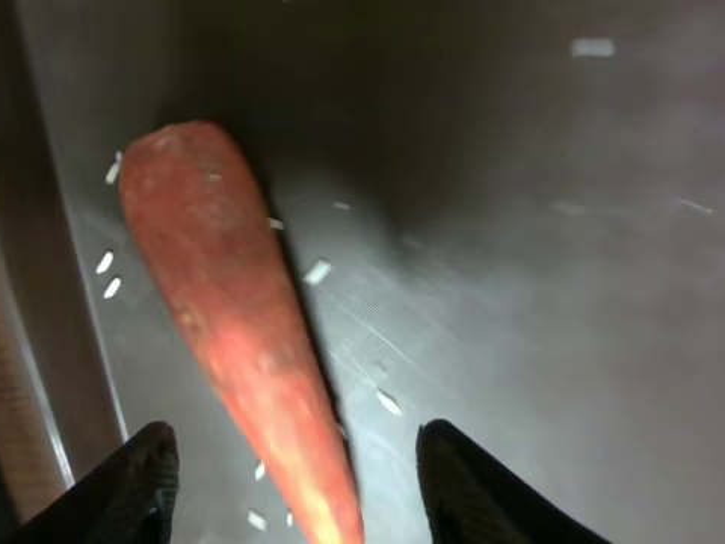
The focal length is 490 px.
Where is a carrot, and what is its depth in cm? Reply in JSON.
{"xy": [195, 212], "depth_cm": 9.6}
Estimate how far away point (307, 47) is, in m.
0.10
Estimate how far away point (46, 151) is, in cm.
11.5
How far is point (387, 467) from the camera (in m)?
0.14
